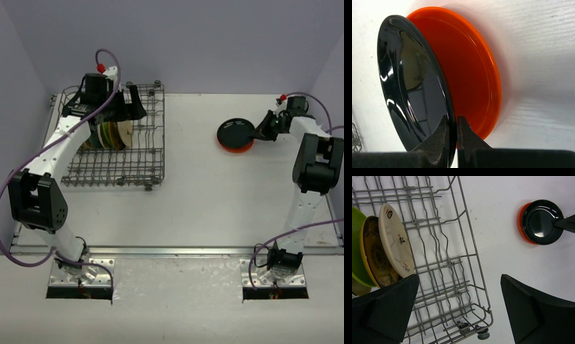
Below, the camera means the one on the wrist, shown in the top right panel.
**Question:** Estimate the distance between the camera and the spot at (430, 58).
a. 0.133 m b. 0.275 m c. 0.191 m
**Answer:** a. 0.133 m

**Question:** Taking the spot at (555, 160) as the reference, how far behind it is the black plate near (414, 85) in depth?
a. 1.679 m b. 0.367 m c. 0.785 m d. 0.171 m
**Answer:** d. 0.171 m

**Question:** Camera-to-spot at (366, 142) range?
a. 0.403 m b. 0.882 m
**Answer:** a. 0.403 m

